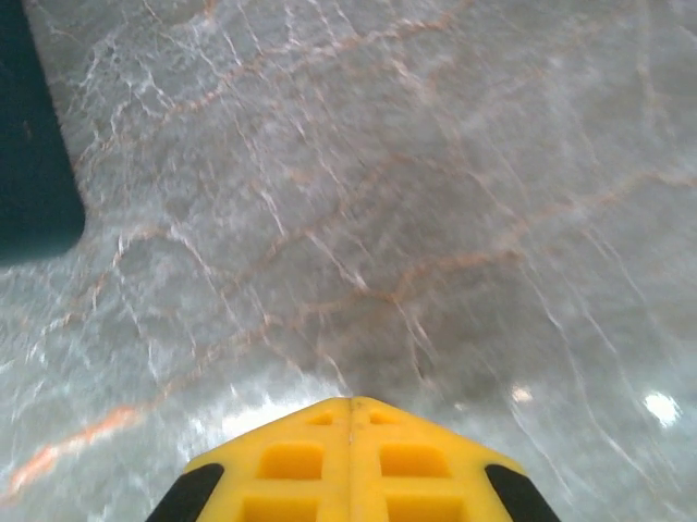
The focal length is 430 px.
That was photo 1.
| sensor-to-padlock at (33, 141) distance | 10.0 centimetres |
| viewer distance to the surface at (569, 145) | 9.4 centimetres |
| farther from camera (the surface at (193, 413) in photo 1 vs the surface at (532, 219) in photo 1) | the surface at (193, 413) in photo 1 |
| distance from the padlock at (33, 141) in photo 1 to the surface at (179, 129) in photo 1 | 3.3 centimetres |
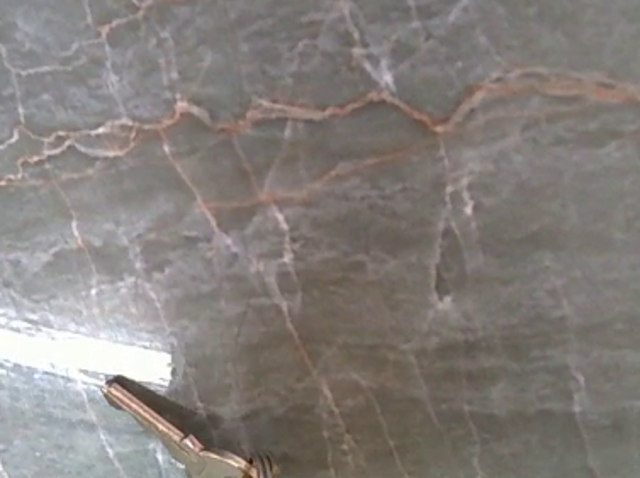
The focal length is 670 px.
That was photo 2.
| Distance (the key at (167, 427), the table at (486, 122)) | 6.2 centimetres |
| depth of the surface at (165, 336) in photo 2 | 9.4 centimetres |
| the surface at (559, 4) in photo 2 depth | 8.2 centimetres |
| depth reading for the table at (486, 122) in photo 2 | 8.5 centimetres |
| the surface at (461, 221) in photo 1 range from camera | 10.0 centimetres |
